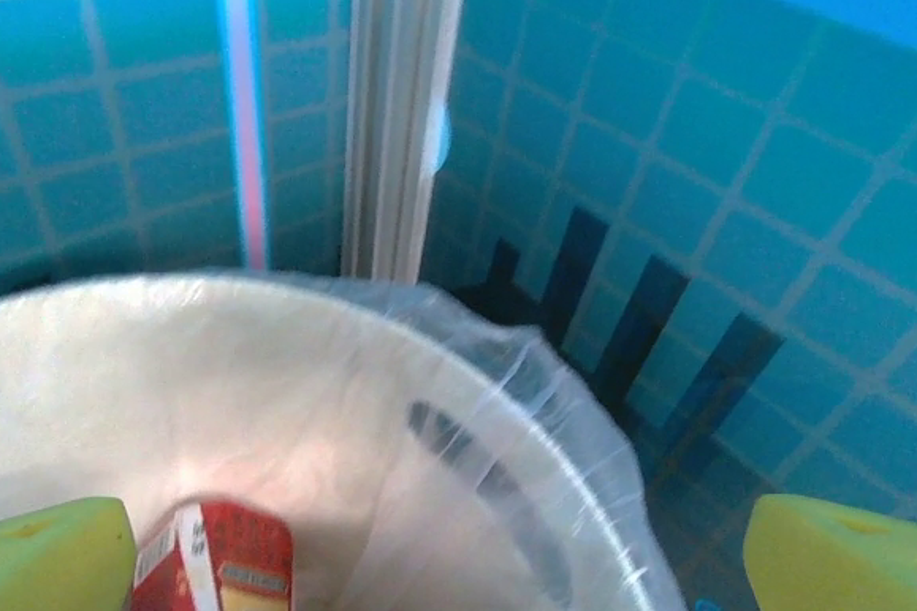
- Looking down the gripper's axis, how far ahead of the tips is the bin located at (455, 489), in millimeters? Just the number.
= 108
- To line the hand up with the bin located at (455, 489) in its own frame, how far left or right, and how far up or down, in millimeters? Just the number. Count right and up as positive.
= [8, -95]
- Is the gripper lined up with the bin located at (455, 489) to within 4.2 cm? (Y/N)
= N
